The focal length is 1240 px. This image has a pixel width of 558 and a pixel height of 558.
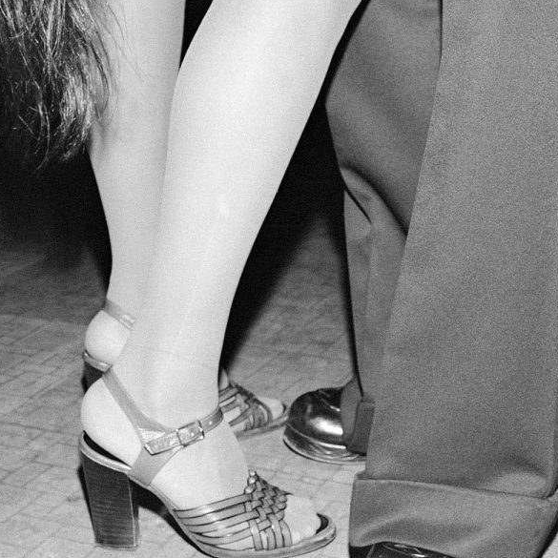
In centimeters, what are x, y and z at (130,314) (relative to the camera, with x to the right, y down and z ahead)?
(-16, 4, 136)

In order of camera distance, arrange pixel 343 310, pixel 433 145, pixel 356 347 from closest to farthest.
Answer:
pixel 433 145 < pixel 356 347 < pixel 343 310

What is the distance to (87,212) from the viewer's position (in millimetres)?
2497

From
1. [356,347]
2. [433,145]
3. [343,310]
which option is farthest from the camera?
[343,310]

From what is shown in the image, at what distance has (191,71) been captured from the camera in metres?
1.09

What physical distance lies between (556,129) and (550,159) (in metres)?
0.03

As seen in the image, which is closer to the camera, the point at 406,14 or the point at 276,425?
the point at 406,14

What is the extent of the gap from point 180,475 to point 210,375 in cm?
10

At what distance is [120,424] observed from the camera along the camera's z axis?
1163 millimetres

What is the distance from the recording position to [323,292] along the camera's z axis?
1968mm

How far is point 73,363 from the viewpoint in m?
1.68

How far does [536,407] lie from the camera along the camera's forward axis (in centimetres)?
107

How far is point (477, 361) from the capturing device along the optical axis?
3.52 feet

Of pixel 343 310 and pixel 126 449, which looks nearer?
pixel 126 449

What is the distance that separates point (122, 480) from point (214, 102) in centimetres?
37

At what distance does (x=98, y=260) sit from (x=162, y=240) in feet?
3.50

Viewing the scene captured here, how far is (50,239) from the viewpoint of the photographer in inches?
90.4

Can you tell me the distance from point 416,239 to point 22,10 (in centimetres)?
40

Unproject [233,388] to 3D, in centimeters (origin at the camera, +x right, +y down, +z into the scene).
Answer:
(-5, 13, 148)

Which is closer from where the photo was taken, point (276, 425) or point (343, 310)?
point (276, 425)

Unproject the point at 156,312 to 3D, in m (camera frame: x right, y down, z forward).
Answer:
(-0.11, 0.03, 1.13)

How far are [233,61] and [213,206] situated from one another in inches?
5.1

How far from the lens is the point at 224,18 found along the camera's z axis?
1085mm
